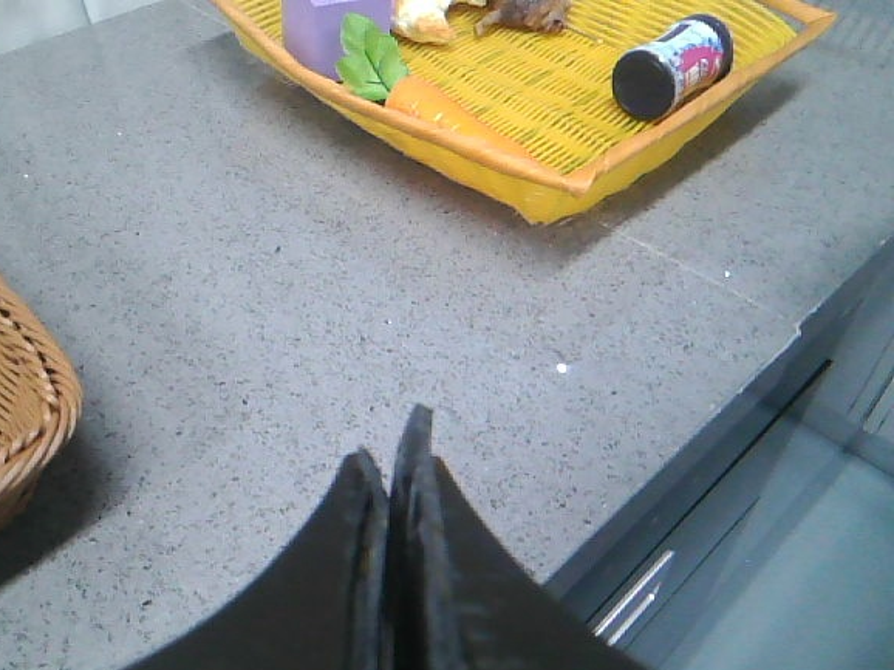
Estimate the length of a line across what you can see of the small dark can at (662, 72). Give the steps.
Real span: about 8.4 cm
Opposite edges: (619, 103), (725, 28)
Span in pixels = sqrt((725 - 619)^2 + (103 - 28)^2) = 130 px
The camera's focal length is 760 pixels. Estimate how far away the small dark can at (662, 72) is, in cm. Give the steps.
Distance from the camera = focal length * real span / span in pixels = 760 * 8.4 / 130 = 49.1 cm
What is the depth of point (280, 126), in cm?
54.8
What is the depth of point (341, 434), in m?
0.350
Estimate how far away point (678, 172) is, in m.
0.486
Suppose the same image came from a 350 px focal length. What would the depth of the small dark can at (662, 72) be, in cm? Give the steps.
Distance from the camera = focal length * real span / span in pixels = 350 * 8.4 / 130 = 22.6 cm
